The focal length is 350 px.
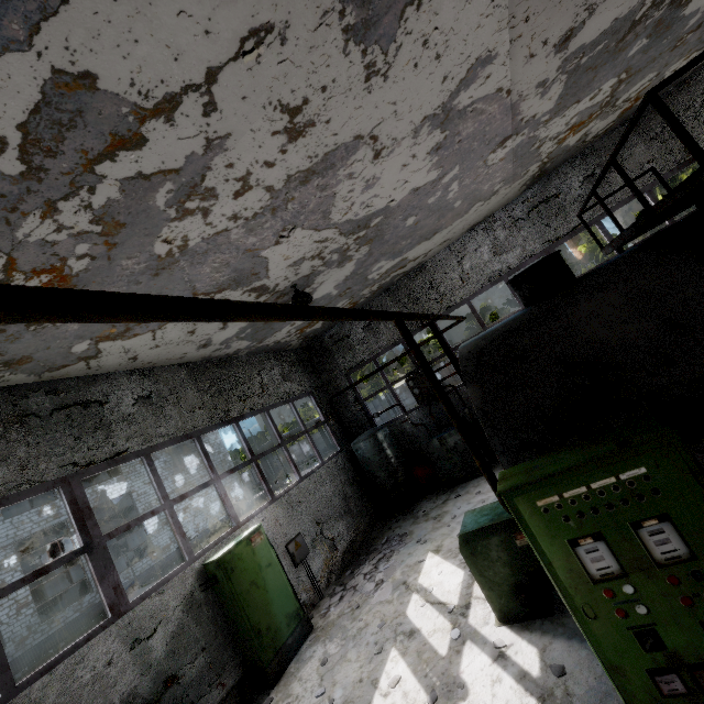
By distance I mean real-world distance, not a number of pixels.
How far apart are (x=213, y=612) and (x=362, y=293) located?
29.6 feet

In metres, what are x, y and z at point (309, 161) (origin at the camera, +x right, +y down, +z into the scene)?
(-0.58, -2.61, 4.82)

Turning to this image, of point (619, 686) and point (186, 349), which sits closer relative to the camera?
point (619, 686)

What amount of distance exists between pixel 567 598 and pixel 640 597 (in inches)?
19.6

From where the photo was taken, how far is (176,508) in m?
30.6

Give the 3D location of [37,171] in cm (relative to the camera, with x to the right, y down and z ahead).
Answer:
(-283, -163, 318)

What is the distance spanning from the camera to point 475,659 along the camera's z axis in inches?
186

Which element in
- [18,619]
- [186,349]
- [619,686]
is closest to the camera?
[619,686]

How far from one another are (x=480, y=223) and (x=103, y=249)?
407 inches

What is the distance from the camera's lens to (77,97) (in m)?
2.83

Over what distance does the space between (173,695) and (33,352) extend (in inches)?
233

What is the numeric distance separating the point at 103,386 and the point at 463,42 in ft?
27.7

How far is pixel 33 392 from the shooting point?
627cm

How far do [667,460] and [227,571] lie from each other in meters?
7.29

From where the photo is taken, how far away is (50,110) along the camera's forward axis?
2.81m

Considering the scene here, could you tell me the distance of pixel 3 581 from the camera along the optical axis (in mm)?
20750

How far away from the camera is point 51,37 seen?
244 cm

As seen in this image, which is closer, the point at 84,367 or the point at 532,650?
the point at 532,650

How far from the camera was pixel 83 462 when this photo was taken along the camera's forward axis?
6.32 meters

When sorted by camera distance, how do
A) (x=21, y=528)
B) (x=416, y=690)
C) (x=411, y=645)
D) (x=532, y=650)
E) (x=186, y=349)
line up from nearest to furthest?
1. (x=532, y=650)
2. (x=416, y=690)
3. (x=411, y=645)
4. (x=186, y=349)
5. (x=21, y=528)

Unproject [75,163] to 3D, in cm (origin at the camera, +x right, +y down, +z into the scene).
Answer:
(-258, -176, 328)

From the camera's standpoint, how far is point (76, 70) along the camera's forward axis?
2.67 m

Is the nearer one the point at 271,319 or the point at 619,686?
the point at 271,319
